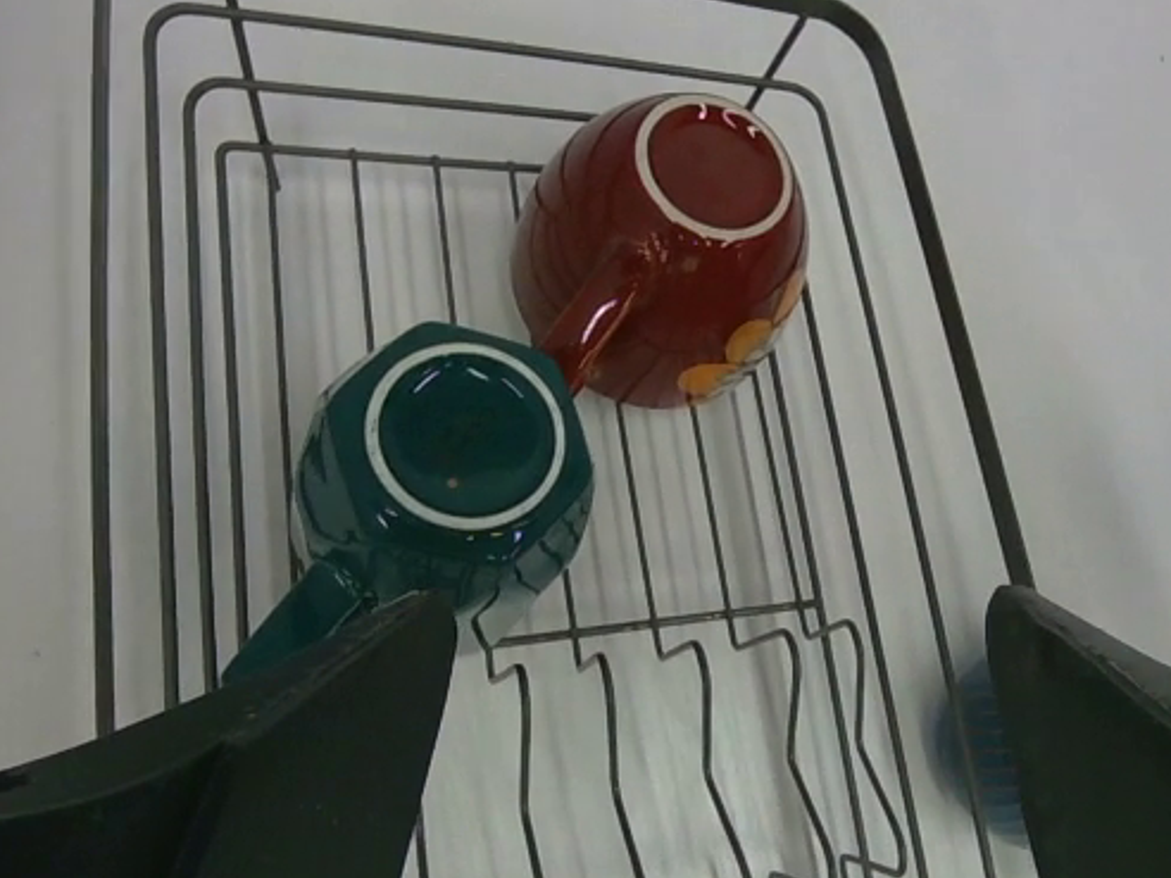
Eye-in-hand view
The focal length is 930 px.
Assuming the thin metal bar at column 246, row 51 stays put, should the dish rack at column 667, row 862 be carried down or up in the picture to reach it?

up

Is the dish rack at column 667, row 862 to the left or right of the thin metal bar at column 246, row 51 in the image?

right

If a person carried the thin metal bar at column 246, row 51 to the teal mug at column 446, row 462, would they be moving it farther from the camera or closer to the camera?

closer

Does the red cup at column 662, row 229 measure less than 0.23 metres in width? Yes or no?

Yes.

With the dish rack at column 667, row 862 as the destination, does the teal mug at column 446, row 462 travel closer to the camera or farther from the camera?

farther

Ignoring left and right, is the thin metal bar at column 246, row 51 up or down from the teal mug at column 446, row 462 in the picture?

up

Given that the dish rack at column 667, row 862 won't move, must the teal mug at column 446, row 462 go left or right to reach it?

right

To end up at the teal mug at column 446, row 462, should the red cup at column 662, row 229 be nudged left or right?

left

